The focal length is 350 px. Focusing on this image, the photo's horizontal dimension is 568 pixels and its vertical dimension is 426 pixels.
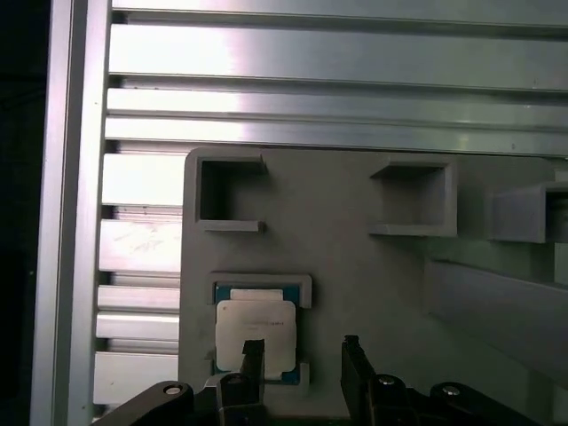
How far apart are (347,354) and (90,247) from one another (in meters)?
0.164

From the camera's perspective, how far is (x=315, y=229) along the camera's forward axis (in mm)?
206

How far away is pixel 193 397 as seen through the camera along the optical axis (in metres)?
0.107

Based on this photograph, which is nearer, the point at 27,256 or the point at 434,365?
the point at 434,365

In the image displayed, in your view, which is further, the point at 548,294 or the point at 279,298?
the point at 279,298

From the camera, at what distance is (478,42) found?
0.704ft

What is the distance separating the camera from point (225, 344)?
0.189m

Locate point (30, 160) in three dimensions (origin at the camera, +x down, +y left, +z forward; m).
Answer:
(-0.171, 0.763, 1.056)

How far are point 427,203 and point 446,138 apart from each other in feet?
0.174

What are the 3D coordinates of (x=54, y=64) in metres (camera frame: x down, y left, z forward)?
(-0.094, 0.140, 0.214)

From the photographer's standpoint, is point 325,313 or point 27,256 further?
point 27,256

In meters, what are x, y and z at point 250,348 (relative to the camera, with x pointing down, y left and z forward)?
(0.054, 0.013, 0.144)

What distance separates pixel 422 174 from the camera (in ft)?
0.611

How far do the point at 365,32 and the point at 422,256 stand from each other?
141mm

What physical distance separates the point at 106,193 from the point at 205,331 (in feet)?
0.339

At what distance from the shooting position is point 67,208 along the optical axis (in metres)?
0.213

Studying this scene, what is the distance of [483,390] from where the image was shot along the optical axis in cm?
20.4

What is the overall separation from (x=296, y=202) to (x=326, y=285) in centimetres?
5.1

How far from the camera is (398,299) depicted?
0.205m

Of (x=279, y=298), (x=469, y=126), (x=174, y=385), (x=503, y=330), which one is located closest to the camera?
(x=174, y=385)

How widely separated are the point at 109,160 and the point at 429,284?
204mm

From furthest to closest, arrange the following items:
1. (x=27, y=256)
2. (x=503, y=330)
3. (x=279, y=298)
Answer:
1. (x=27, y=256)
2. (x=279, y=298)
3. (x=503, y=330)

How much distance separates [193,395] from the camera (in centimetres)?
10.6
